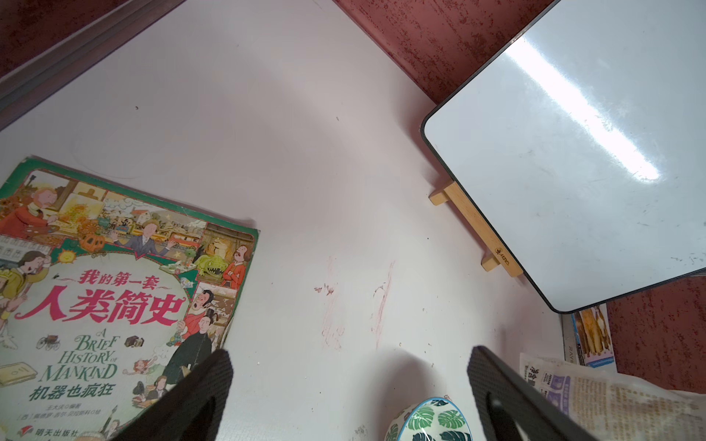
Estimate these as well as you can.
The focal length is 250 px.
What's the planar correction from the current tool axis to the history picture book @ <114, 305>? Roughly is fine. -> 19 cm left; 6 cm down
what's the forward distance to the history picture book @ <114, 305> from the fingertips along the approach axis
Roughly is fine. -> 9 cm
